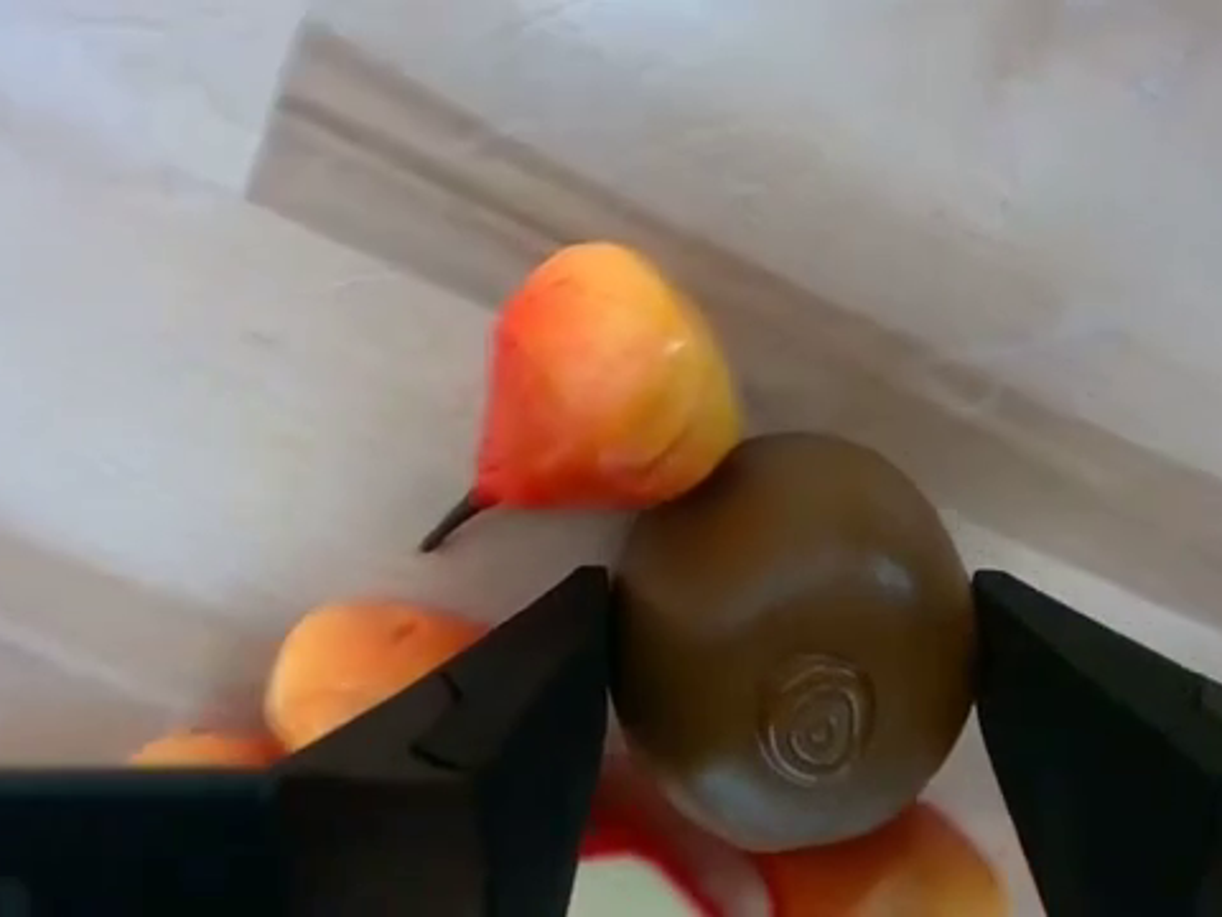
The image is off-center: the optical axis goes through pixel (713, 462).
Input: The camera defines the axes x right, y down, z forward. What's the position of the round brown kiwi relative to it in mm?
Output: (9, 18, 88)
